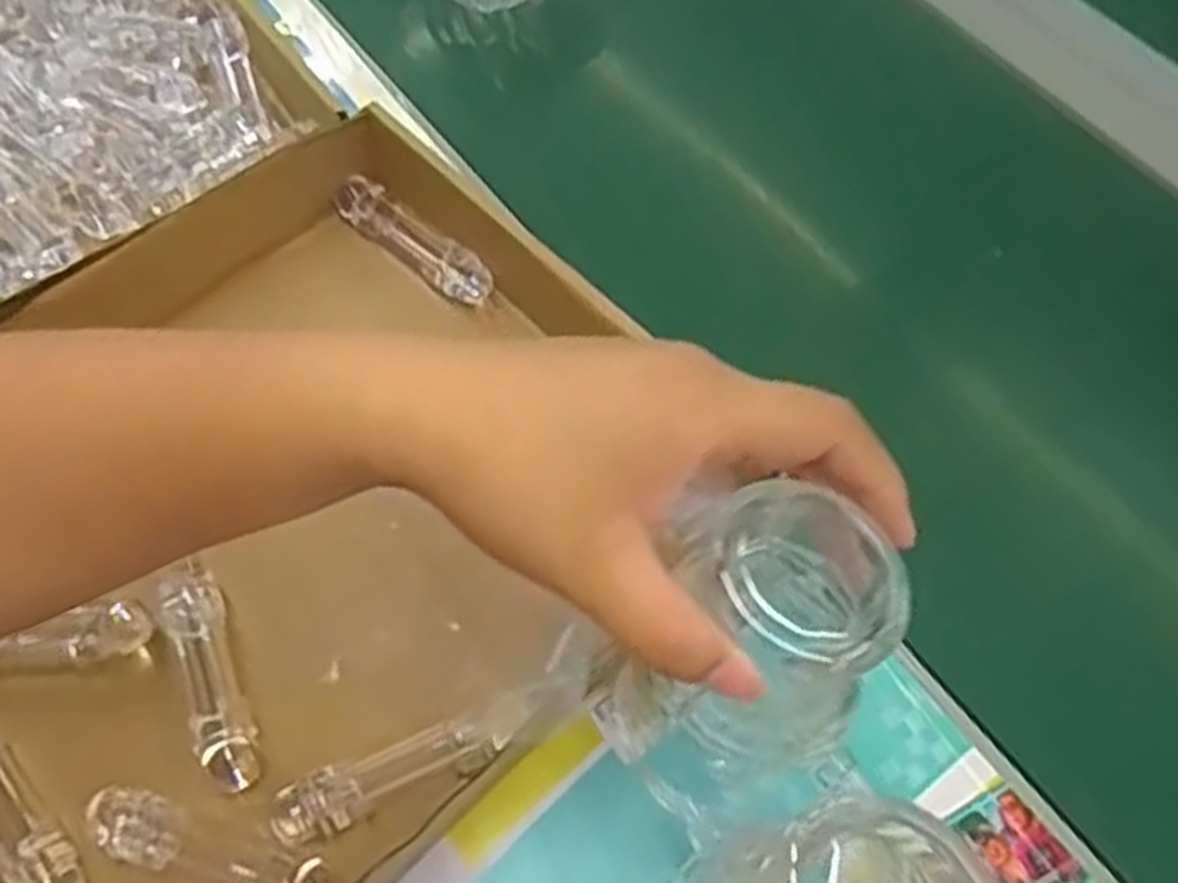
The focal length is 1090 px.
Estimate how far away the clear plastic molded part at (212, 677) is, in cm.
42.2
